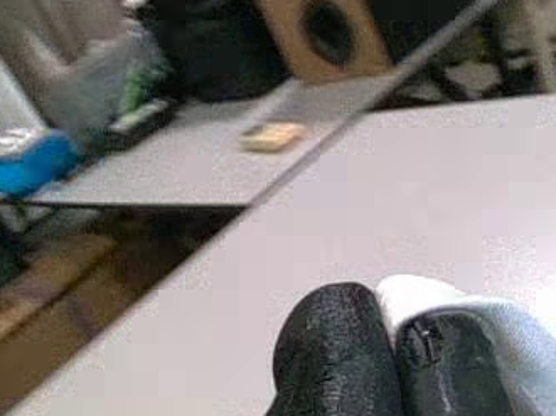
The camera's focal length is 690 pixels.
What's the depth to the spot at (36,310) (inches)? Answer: The depth is 50.7 inches.
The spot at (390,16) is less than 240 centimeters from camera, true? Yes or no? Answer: Yes.
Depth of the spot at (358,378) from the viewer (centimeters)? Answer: The depth is 7.0 centimeters.
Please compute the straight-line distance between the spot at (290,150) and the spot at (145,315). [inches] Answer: I'd say 12.4 inches.
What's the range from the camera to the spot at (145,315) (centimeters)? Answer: Roughly 72.0 centimeters.
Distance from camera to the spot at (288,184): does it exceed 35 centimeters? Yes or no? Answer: Yes.
